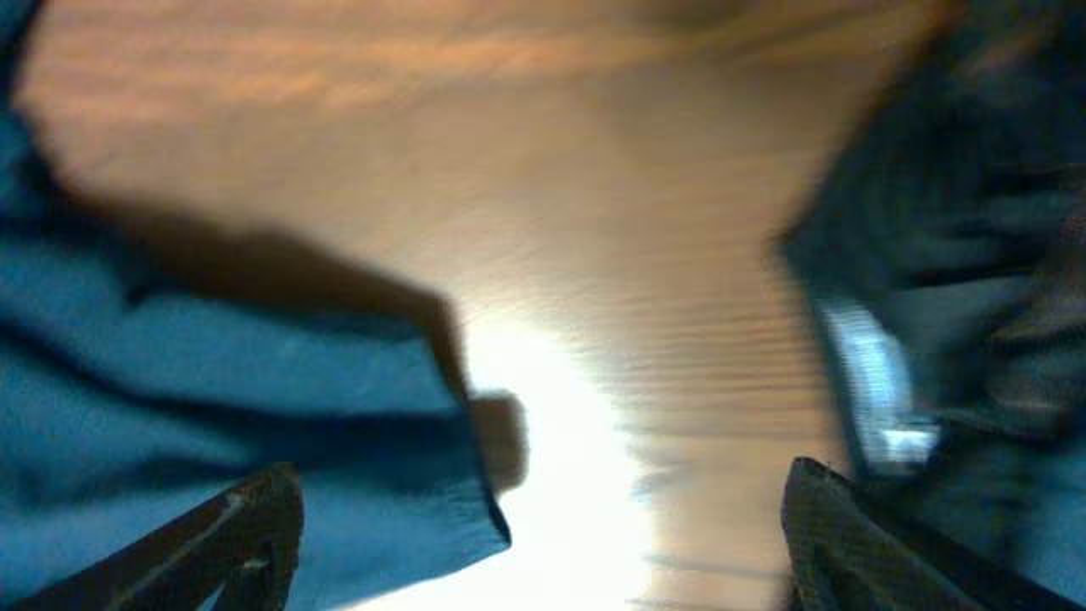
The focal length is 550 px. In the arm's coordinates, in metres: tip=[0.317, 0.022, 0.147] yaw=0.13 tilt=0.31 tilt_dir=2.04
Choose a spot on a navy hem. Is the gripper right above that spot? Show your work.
Navy hem: pixel (223, 408)
Spot straight below the gripper: (577, 333)
Error right in the image ≈ -0.171 m
Error up in the image ≈ -0.039 m
Image right, in the arm's axes = (cos(yaw), sin(yaw)) = (cos(0.13), sin(0.13)) = (0.992, 0.130)
Image up, in the arm's axes = (-sin(yaw), cos(yaw)) = (-0.130, 0.992)
Move = error right × image right + error up × image up = -0.171 × (0.992, 0.130) + (-0.039) × (-0.130, 0.992) = (-0.165, -0.061) m
Goal = tip + move = (0.317, 0.022) + (-0.165, -0.061) = (0.152, -0.039) m
Distance to move = √((-0.165)² + (-0.061)²) = 0.176 m
Lined up (within 0.02 m)? 0.176 ≥ 0.02, so no
